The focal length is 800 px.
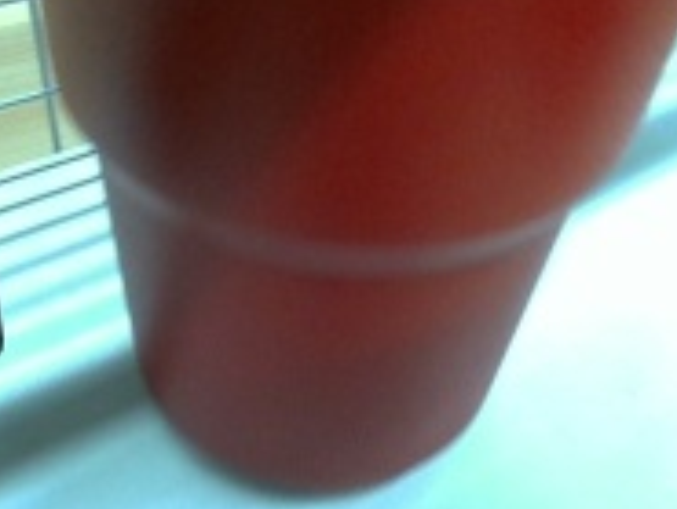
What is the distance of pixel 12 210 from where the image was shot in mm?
192

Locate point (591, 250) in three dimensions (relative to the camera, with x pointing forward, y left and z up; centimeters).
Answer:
(20.0, -6.3, 0.1)

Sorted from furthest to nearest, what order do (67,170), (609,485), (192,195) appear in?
(67,170) > (609,485) > (192,195)

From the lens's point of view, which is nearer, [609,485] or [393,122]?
[393,122]

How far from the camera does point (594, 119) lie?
0.294 ft

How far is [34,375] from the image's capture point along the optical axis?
0.523 ft

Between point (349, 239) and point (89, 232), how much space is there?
0.378 ft

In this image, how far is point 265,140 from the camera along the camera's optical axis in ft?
0.269

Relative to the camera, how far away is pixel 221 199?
0.293 ft

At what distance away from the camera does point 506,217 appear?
0.308ft

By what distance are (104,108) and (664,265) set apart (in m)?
0.154

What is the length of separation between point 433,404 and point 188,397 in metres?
0.042

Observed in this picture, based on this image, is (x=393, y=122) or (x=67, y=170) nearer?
(x=393, y=122)

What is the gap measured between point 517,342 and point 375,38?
11.7 centimetres

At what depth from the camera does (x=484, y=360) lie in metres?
0.133

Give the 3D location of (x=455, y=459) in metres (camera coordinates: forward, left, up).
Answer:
(0.155, -0.022, -0.039)

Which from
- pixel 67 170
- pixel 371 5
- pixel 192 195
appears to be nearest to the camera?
pixel 371 5

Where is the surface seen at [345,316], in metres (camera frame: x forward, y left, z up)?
(0.104, -0.001, -0.008)

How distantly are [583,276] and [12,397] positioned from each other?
0.131 m

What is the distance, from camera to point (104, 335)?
168mm

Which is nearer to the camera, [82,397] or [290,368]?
[290,368]

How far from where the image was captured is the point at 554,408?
166 mm
